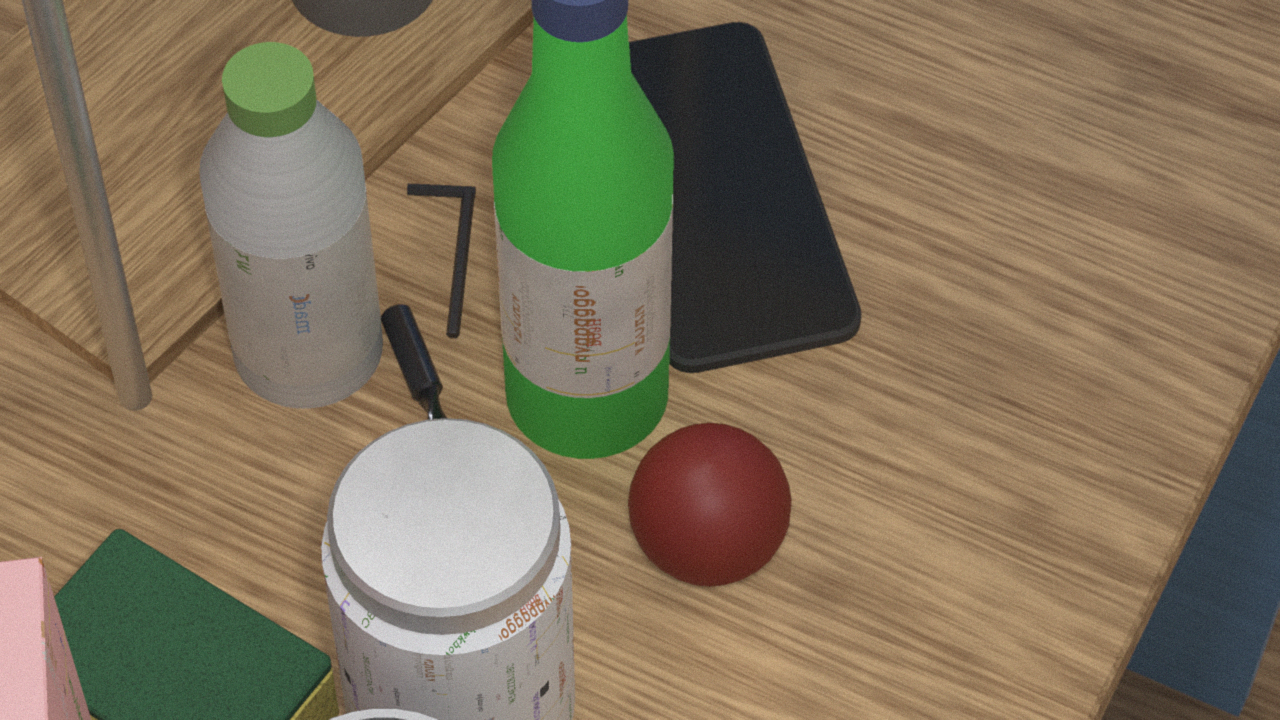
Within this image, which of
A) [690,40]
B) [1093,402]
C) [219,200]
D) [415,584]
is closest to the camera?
[415,584]

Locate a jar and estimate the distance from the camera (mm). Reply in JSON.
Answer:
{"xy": [451, 577], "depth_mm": 942}

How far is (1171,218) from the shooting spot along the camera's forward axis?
3.872 feet

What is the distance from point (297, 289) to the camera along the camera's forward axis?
1.069 meters

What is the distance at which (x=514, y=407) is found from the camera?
1.117 m

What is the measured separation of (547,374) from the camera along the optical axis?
1.078 meters

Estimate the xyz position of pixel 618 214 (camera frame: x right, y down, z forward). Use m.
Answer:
(-0.007, -0.047, 1.003)

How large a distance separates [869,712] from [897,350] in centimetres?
15.2

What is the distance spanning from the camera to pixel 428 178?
1.190 meters

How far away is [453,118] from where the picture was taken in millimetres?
1206

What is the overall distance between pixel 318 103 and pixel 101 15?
0.215 m

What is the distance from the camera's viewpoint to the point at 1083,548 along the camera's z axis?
109.7 cm

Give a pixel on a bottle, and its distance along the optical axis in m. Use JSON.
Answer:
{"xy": [584, 239], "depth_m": 1.008}

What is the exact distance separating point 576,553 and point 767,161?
184 millimetres

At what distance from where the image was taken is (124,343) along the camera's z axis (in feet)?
3.589

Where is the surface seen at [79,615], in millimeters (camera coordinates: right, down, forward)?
(-188, 86, 1035)

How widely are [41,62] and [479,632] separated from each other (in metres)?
0.225

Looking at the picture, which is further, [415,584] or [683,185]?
[683,185]

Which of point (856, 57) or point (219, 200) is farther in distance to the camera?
point (856, 57)
